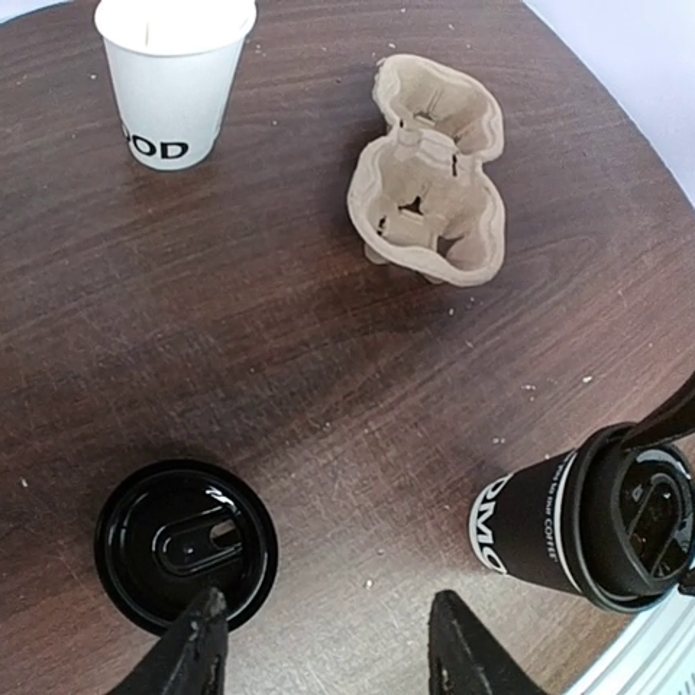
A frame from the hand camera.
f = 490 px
(1) How far must I translate sideways so my jaws align with the cup @ 595,521?
Options: left by 10.8 centimeters | right by 10.8 centimeters
Solution: right by 10.8 centimeters
(2) How far forward must the end effector still travel before its fingertips draw even with the black lid @ 184,529?
Options: 10.6 centimeters | 71.2 centimeters | 20.1 centimeters | 37.8 centimeters
Solution: 10.6 centimeters
(3) How far must I push the gripper forward so the fingertips line up with the cup @ 595,521?
Options: 14.0 centimeters | 6.5 centimeters
Solution: 6.5 centimeters
(4) Which way should I jog the tool to line it up with the black lid @ 184,529, left or right?
Options: right | left
Solution: left
